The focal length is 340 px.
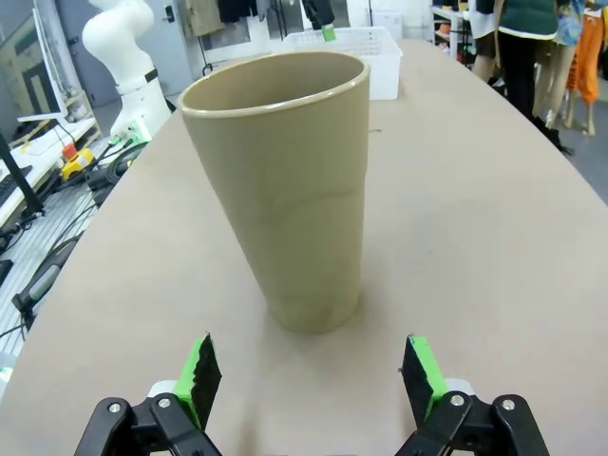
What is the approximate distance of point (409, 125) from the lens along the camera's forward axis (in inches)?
16.60

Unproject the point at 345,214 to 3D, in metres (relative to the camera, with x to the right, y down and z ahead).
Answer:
(0.018, -0.011, 0.161)

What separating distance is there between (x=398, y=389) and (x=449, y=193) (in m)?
0.200

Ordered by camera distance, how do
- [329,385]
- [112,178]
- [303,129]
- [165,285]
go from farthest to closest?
[112,178], [165,285], [329,385], [303,129]

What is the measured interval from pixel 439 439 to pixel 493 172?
326 millimetres

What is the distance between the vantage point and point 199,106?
0.153m

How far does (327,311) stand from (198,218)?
0.624 feet

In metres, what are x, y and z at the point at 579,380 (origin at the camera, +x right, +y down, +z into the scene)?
(0.178, 0.094, 0.161)

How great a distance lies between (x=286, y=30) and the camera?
10.847 ft

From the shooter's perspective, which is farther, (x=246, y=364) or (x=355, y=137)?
(x=246, y=364)

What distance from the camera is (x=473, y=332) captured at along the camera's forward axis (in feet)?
0.676

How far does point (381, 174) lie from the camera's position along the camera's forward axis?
34.9 cm

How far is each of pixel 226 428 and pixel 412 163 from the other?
12.11 inches

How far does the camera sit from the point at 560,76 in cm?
150.9

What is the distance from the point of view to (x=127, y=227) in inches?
13.61

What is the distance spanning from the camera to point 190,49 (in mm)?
3290

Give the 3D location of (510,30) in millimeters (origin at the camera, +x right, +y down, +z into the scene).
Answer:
(996, -1016, 1266)

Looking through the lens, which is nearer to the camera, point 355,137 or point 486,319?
point 355,137

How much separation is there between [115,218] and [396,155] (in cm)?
33.4

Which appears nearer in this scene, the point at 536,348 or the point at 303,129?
the point at 303,129

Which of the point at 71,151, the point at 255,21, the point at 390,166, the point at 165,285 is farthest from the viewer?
the point at 255,21

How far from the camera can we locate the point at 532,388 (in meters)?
0.169

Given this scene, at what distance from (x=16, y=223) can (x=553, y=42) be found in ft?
8.217
